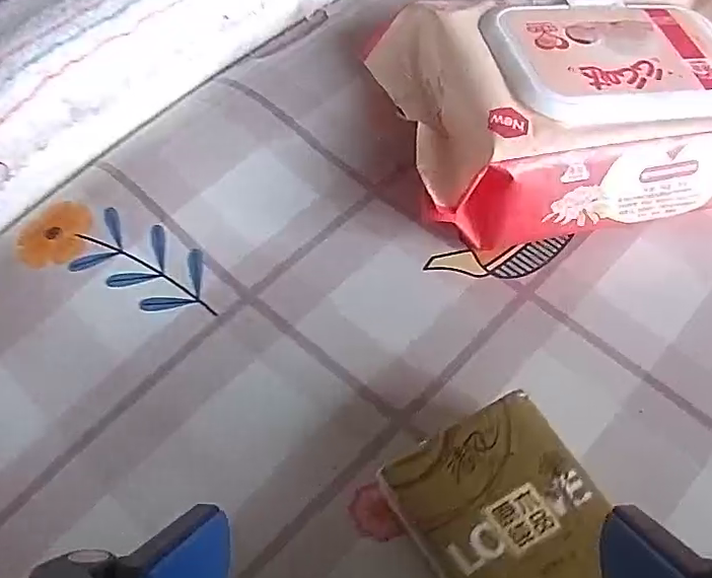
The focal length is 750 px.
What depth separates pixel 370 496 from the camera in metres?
0.25

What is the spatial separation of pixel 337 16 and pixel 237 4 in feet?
0.19

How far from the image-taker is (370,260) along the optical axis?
30.6 centimetres

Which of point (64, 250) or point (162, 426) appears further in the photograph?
point (64, 250)

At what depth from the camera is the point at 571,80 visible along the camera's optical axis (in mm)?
282

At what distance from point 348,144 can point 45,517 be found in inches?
8.01

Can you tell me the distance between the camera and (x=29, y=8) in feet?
1.17

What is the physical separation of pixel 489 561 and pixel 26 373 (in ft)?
0.62

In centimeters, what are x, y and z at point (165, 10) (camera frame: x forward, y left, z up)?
(33.1, 9.0, 13.0)

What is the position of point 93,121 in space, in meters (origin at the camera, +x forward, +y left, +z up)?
(0.321, 0.118, 0.076)

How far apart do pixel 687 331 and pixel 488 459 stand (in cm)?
11.3

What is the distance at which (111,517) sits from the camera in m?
0.25

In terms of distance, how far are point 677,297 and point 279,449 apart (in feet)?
0.55

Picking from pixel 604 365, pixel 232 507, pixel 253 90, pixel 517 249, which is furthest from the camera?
pixel 253 90

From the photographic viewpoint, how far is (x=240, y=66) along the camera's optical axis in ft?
1.20

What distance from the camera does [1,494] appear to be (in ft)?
0.82

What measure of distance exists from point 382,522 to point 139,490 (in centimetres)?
8.6

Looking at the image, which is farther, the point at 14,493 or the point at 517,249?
the point at 517,249

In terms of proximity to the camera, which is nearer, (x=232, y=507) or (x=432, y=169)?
(x=232, y=507)

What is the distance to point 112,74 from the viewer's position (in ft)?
1.04

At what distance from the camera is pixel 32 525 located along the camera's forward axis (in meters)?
0.24

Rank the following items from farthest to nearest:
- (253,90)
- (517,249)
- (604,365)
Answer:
(253,90) > (517,249) > (604,365)

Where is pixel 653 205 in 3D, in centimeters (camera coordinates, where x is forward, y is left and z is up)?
(29.4, -12.1, 3.6)
